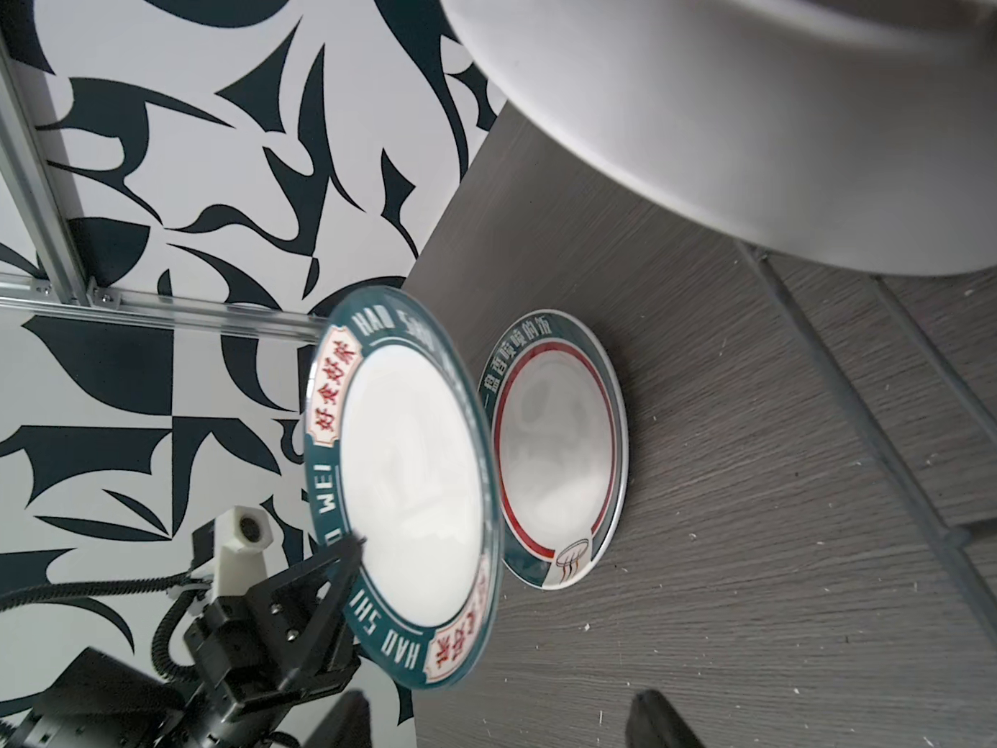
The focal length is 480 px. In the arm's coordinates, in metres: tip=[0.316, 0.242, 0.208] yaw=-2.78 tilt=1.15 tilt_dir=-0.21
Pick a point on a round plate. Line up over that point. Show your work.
Round plate: at (397, 442)
Going straight down, the gripper lands at: (940, 589)
Error right in the image: about -0.197 m
Error up in the image: about 0.058 m
Image right, in the arm's axes = (cos(yaw), sin(yaw)) = (cos(-2.78), sin(-2.78)) = (-0.935, -0.354)
Image up, in the arm's axes = (-sin(yaw), cos(yaw)) = (0.354, -0.935)
Move = error right * image right + error up * image up = -0.197 * (-0.935, -0.354) + 0.058 * (0.354, -0.935) = (0.205, 0.016) m
Goal = tip + move = (0.316, 0.242) + (0.205, 0.016) = (0.521, 0.258) m
Distance to move = sqrt(0.205^2 + 0.016^2) = 0.206 m
Lined up to begin with (within 0.02 m)? 0.206 >= 0.02, so no
